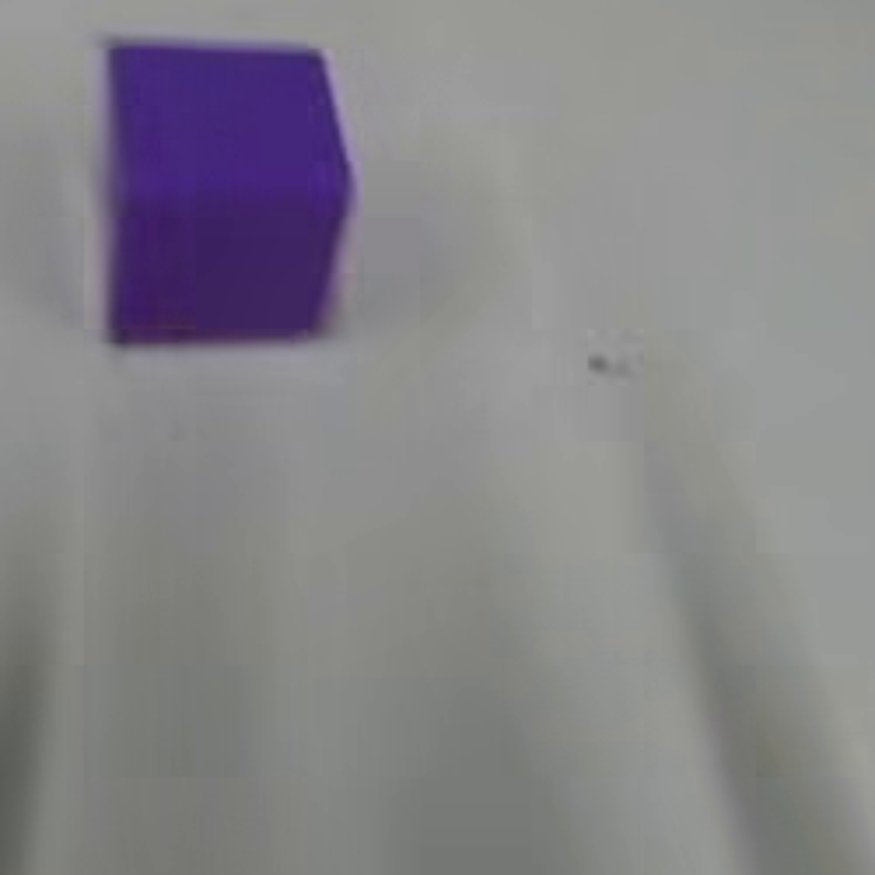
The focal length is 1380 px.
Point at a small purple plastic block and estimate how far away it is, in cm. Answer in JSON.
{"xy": [232, 183], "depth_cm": 15.8}
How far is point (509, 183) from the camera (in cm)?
20.1
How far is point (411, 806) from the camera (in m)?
0.133
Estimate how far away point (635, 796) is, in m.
0.136
